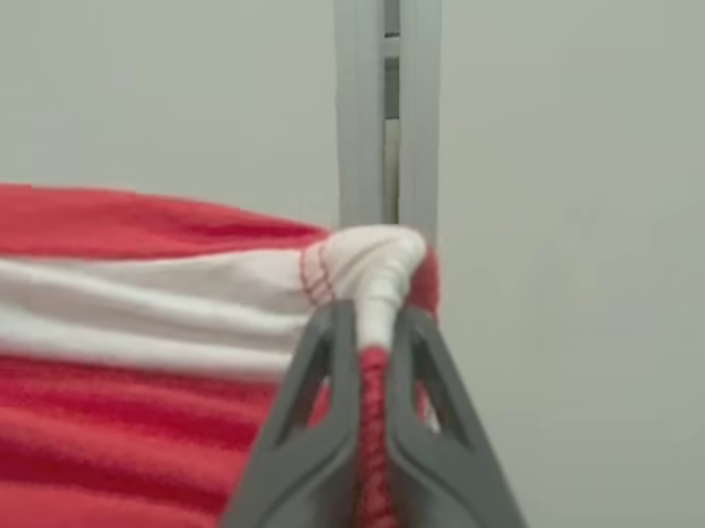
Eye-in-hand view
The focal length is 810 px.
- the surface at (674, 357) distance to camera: 0.612 metres.
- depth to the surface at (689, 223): 0.594 metres.
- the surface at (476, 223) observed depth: 0.640 metres.
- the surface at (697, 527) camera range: 0.627 metres.
